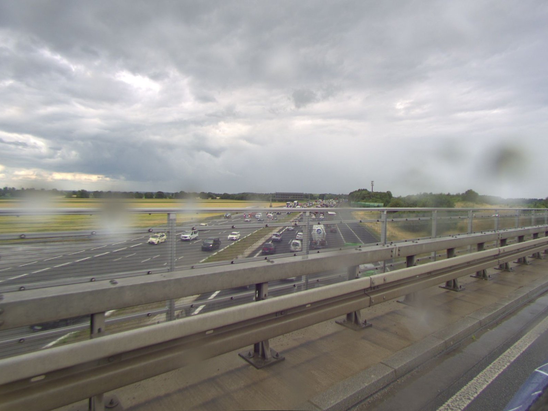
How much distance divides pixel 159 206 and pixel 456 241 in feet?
15.0

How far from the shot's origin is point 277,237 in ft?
215

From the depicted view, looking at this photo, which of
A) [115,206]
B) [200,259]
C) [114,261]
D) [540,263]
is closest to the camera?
[115,206]

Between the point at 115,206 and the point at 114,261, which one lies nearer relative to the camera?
the point at 115,206

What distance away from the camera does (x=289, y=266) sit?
37.8 m

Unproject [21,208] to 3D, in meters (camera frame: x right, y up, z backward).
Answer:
(-1.98, -0.02, -2.65)

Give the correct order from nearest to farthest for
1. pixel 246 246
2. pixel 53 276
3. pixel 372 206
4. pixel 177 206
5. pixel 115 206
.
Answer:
1. pixel 115 206
2. pixel 177 206
3. pixel 372 206
4. pixel 53 276
5. pixel 246 246

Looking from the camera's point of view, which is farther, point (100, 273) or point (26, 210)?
point (100, 273)

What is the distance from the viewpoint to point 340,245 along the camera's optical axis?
5.32 metres

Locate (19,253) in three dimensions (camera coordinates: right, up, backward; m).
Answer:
(-2.00, -0.37, -2.67)

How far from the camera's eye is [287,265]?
38.0 metres

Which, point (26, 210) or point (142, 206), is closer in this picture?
point (26, 210)

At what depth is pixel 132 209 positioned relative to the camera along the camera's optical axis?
10.5ft

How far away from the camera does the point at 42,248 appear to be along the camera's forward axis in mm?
2764

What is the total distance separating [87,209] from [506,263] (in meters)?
8.03

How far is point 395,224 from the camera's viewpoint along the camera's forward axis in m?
6.15

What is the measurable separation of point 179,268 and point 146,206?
4145cm

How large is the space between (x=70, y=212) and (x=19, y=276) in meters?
41.7

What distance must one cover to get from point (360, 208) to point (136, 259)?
1853 inches

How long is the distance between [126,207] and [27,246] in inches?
31.5

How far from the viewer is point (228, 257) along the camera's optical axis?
146ft

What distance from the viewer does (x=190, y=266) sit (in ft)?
144

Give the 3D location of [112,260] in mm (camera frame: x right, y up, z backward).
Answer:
(-21697, -7089, -45581)
